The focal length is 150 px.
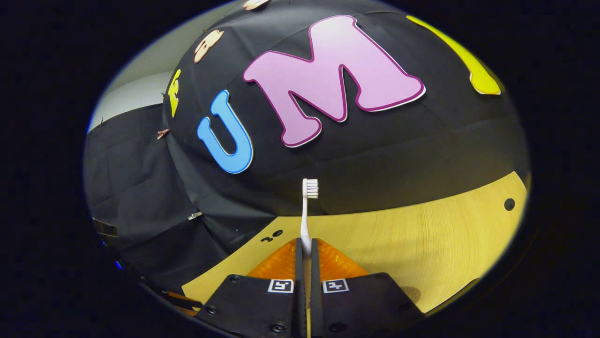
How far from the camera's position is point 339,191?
1.433 feet

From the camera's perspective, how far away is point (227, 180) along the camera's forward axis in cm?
67.0

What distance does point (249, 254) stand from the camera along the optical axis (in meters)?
0.525

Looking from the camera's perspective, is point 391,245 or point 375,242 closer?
point 391,245

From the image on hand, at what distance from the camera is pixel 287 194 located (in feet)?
1.806

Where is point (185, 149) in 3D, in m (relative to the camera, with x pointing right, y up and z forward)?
(-0.712, 0.166, 0.723)

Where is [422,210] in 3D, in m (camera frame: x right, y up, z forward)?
(0.338, -0.117, 0.304)

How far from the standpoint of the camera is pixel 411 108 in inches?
8.70

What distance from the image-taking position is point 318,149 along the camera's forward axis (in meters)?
0.382

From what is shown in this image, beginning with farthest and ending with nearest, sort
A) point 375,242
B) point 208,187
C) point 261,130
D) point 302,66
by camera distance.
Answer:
point 208,187
point 261,130
point 375,242
point 302,66

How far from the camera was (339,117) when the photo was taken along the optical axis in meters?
0.308

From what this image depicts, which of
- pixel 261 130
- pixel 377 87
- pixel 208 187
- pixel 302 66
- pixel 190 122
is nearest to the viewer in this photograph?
pixel 377 87

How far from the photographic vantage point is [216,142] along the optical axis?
0.540 meters

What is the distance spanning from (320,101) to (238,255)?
2.381 ft

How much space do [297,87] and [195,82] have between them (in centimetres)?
53.0

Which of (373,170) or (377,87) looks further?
(373,170)

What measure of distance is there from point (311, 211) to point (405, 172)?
0.380 m

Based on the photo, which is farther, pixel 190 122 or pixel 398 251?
pixel 190 122

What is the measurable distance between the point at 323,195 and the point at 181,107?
0.878 metres

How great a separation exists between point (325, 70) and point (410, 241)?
1.563ft

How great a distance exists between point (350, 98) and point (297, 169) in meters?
0.270

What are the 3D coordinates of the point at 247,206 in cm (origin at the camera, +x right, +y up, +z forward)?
(-27.6, -20.0, 73.9)

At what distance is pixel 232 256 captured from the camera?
1.837 feet
